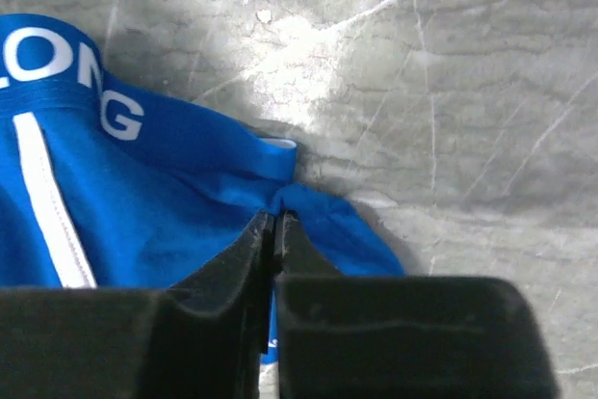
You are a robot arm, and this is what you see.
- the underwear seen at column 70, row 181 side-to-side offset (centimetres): 6.6 left
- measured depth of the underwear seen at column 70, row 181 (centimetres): 13.2
